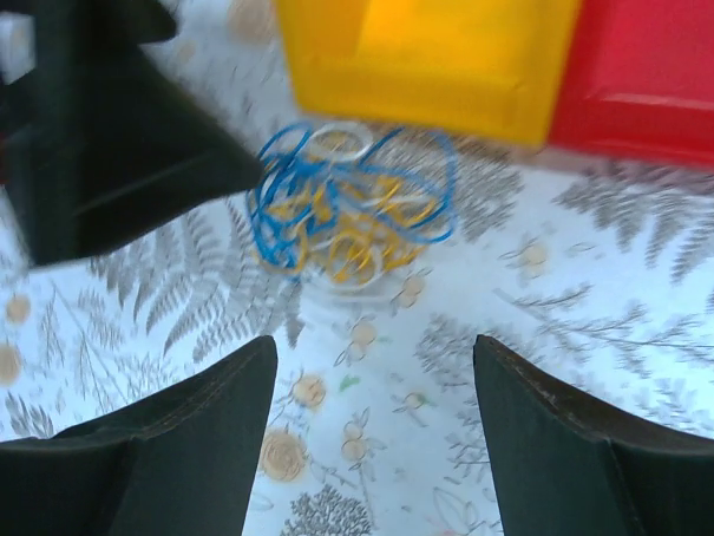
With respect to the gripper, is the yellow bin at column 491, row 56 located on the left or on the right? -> Right for the yellow bin at column 491, row 56.
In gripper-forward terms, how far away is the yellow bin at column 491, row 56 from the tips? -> 15.8 cm or so.
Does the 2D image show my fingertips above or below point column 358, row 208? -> The fingertips appear below point column 358, row 208 in the 2D image.
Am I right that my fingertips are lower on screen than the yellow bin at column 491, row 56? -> Yes.
